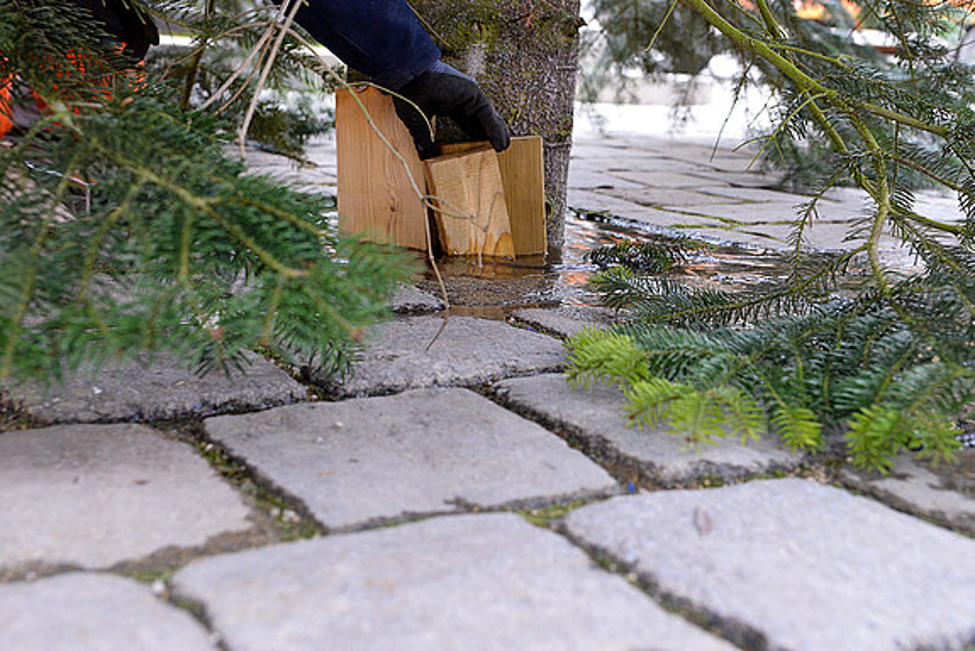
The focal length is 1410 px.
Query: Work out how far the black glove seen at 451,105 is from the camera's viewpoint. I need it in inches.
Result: Approx. 55.7 inches
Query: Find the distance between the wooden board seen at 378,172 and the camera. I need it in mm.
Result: Approx. 1622 millimetres
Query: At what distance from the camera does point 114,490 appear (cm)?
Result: Approx. 88.1 centimetres
